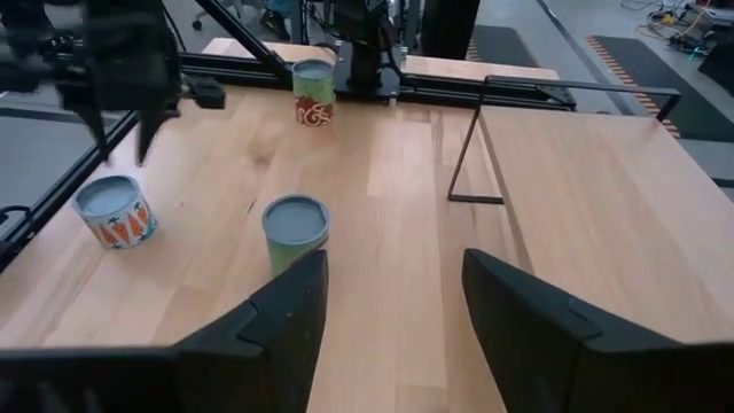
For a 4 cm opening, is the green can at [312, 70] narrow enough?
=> Nope.
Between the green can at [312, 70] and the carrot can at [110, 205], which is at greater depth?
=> The green can, I'd say.
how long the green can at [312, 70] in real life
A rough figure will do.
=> Best guess, 10 cm.
